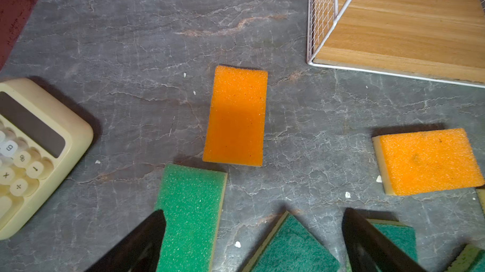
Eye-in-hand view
> If a laser pointer held at the cream calculator put its dot on the orange sponge seen at [235, 137], in which direction across the image was it shining, left or right?
right
> Poking the cream calculator so it drifts toward the orange sponge seen at [235, 137]: left or right side, as the camera sees it?
left
